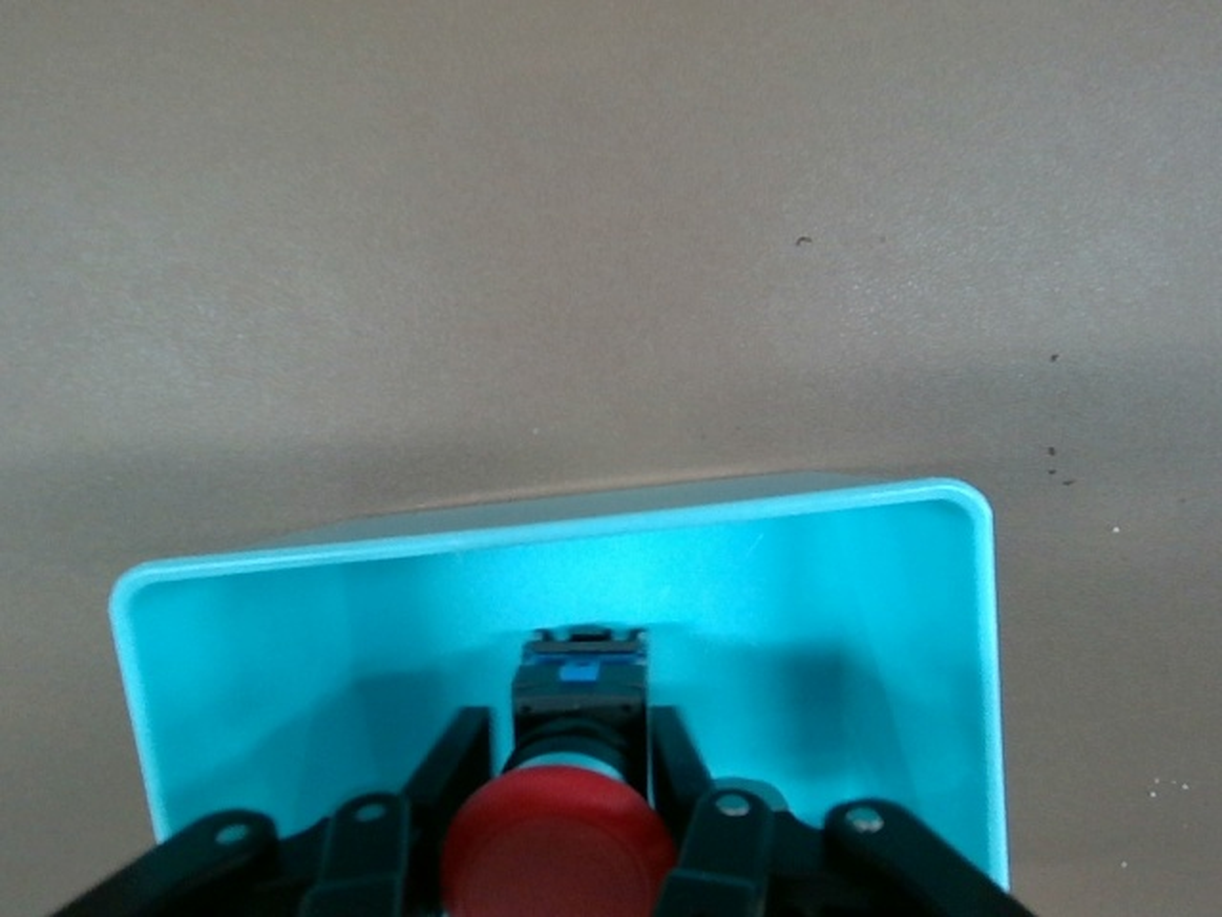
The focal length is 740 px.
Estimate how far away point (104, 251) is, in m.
0.181
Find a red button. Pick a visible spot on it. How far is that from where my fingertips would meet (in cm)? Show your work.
Where the fingertips would meet: pixel (570, 746), depth ~ 16.4 cm
Red button: pixel (554, 841), depth ~ 11.4 cm
Ahead = object depth - fingertip depth = 11.4 - 16.4 = -5.0 cm
Right of the fingertips ~ 0.1 cm
Down from the fingertips ~ -0.4 cm
Total distance = sqrt(ahead**2 + right**2 + down**2) = sqrt((-5.0)**2 + 0.1**2 + (-0.4)**2) = 5.0 cm
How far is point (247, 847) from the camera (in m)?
0.105
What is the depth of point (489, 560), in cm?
18.8
